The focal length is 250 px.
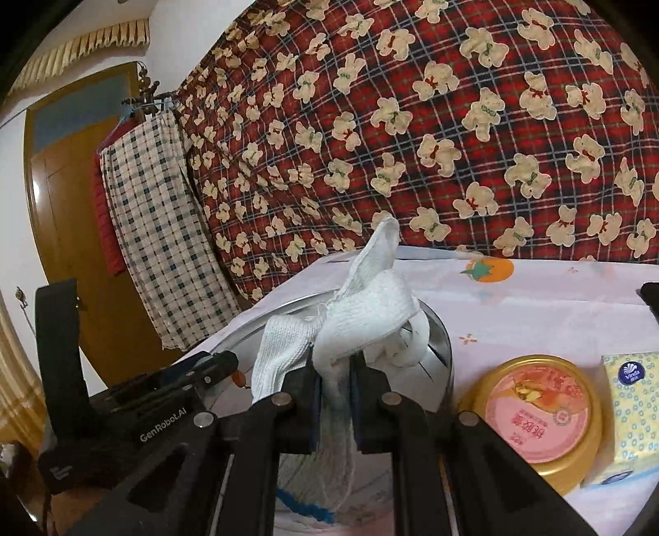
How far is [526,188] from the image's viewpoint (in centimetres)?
27.7

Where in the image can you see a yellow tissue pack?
(634, 412)

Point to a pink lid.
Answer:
(540,407)

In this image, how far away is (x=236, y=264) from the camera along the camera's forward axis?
91.1cm

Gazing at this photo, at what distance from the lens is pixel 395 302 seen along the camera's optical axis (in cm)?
11.7

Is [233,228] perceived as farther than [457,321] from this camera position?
Yes

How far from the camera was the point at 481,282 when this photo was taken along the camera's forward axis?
34.7 centimetres

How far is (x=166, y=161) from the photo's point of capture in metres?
0.75

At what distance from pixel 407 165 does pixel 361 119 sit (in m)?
0.12

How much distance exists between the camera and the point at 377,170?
0.42m

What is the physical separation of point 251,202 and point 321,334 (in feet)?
2.50

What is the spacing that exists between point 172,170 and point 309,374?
1.03 m

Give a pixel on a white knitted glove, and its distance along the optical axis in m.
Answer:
(363,317), 0.116 m

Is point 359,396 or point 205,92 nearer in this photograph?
point 359,396

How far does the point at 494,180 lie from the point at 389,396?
38.0cm

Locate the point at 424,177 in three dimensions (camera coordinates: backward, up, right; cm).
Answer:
(-37.5, 17.9, 15.2)

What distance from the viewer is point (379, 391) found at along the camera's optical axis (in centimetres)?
8.2

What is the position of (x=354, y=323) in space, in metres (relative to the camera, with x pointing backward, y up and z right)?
(-0.114, -0.018, 0.010)

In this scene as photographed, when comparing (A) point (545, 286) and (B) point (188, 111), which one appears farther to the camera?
(B) point (188, 111)

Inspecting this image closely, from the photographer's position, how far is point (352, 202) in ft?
1.64
